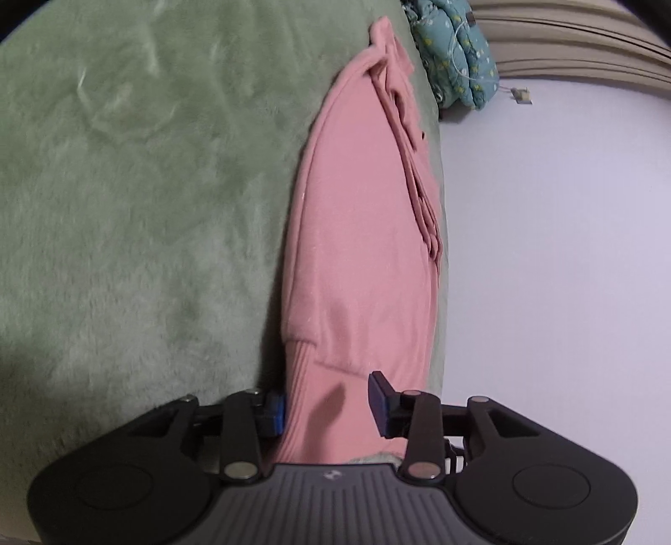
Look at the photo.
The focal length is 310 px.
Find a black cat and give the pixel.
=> no black cat in view
Is the separation between the teal patterned quilt and the camera under 2 metres? Reply YES or NO.
=> YES
What's the length of the vector from the point at x=497, y=205 to the point at x=408, y=528? In metres, please. A rough figure will do. Leave out the unit.
=> 1.23
Give the 3D distance separating the point at x=500, y=284 and the point at x=460, y=180. In metres, please. A rough figure will do. Leave out the unit.
=> 0.49
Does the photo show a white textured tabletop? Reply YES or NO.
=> NO
